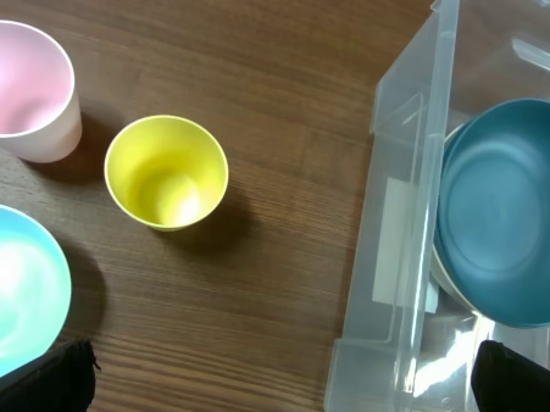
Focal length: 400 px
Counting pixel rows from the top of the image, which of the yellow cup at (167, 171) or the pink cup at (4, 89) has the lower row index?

The pink cup.

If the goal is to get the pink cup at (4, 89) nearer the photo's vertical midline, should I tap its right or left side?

Left.

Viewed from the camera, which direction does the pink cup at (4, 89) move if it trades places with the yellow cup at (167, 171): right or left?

Right.

